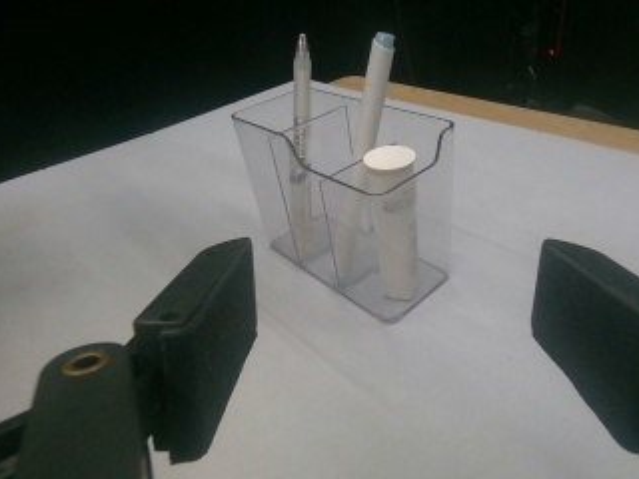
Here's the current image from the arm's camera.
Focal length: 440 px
depth of the spot at pixel column 344, row 104
Answer:
The distance between the camera and the spot at pixel column 344, row 104 comes out to 27.2cm.
what is distance of the spot at pixel column 356, row 92 to the camera
Answer:
The estimated depth of the spot at pixel column 356, row 92 from the camera is 60.8cm.
Are the camera and the short white tube at column 394, row 218 less than 11cm apart?
Answer:
No
Distance from the slim pen at column 298, row 128 to the short white tube at column 394, row 218?
Answer:
The distance separating the short white tube at column 394, row 218 and the slim pen at column 298, row 128 is roughly 9.0cm.
What's the depth of the slim pen at column 298, row 128 in this frame?
Answer:
The depth of the slim pen at column 298, row 128 is 26.1cm.
Please tell me the depth of the spot at pixel column 450, row 88 as seen from the camera.
Answer:
Measured from the camera, the spot at pixel column 450, row 88 is 164.7cm away.
Depth to the spot at pixel column 482, row 396, please.
Answer:
The distance from the camera to the spot at pixel column 482, row 396 is 20.1cm.
